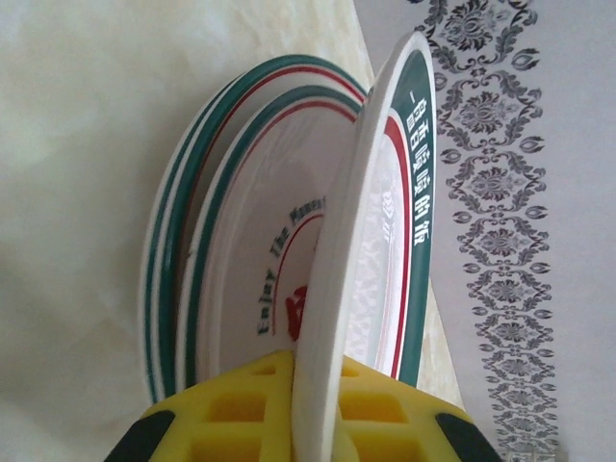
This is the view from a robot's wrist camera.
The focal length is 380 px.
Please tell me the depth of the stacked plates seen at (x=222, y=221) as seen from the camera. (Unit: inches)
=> 4.1 in
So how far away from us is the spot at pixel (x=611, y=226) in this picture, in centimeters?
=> 28.1 cm
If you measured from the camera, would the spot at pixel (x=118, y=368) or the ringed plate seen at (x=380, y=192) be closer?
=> the spot at pixel (x=118, y=368)
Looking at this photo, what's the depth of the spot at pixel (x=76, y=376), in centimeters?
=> 10.5 cm
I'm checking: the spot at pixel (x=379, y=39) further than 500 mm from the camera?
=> nope
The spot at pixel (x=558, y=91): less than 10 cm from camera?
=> nope
